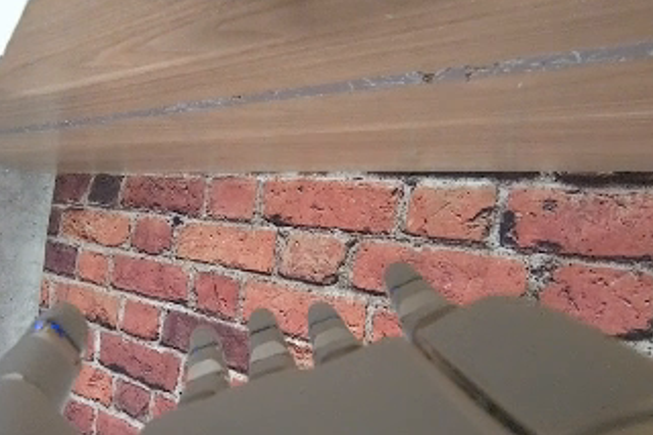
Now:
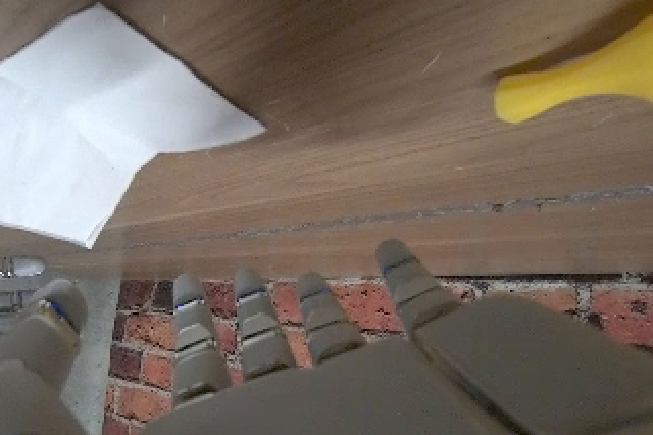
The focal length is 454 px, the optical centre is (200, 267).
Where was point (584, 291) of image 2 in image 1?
[504, 189]
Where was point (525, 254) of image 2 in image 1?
[454, 145]
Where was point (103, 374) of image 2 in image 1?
[37, 271]
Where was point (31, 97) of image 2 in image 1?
out of view
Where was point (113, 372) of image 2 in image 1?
[47, 268]
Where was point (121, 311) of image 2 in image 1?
[56, 205]
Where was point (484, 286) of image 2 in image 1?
[413, 183]
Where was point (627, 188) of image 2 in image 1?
[554, 55]
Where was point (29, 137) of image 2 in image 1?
out of view
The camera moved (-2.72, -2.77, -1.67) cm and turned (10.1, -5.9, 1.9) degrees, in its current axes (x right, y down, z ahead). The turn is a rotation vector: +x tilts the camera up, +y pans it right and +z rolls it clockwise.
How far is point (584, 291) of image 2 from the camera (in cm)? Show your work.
Match in image 1: (504, 189)
Lens distortion: small, but non-square pixels can throw off triangulation
Estimated depth ~ 46.6 cm
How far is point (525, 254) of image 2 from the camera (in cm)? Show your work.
Match in image 1: (454, 145)
Lens distortion: small, but non-square pixels can throw off triangulation
Estimated depth ~ 41.7 cm
